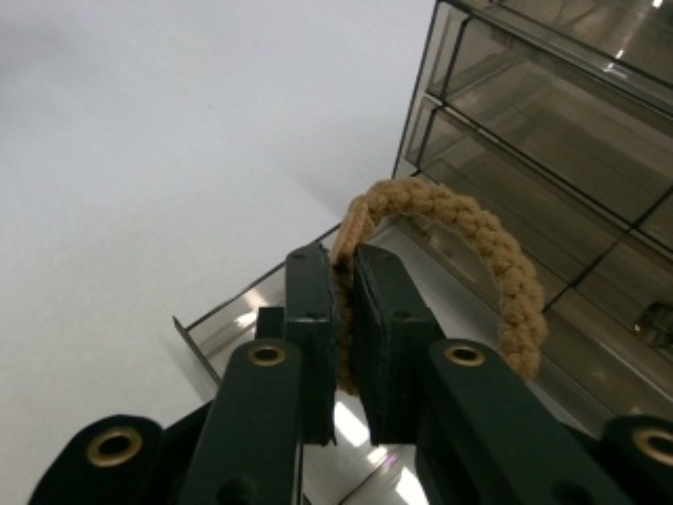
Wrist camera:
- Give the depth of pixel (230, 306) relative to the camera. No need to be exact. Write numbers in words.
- nineteen centimetres
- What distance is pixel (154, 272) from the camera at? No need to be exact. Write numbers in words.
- twenty centimetres
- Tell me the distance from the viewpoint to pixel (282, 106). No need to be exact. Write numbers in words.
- twenty-seven centimetres
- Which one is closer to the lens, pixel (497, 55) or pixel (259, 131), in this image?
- pixel (497, 55)
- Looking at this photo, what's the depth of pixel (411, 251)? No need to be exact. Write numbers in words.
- twenty-one centimetres
